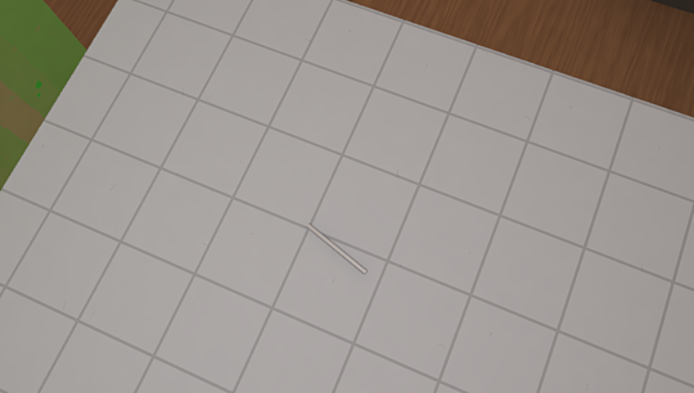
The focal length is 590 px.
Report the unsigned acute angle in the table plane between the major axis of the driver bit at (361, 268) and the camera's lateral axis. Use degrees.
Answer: 40
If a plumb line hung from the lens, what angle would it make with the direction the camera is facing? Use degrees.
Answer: 18
